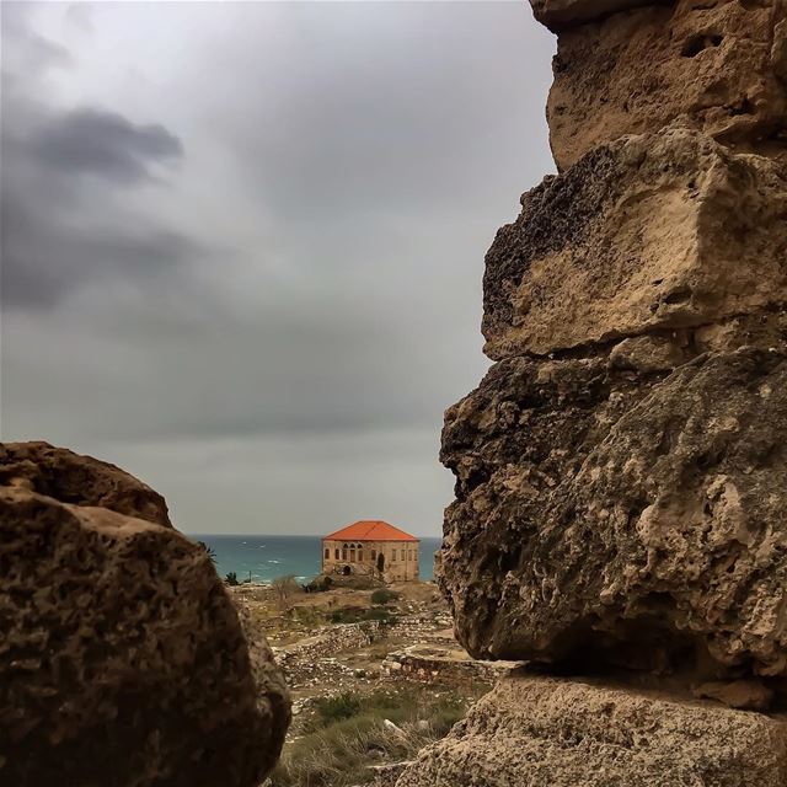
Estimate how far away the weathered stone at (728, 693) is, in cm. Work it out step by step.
Edge pixels: (694, 689), (772, 697)
Physical span ≈ 26.0 cm
Apparent span = √((772 − 694)² + (697 − 689)²) = 78 px
Focal length ≈ 820 px
Depth = focal length × physical span ÷ apparent span = 820 × 26.0 ÷ 78 = 273.3 cm
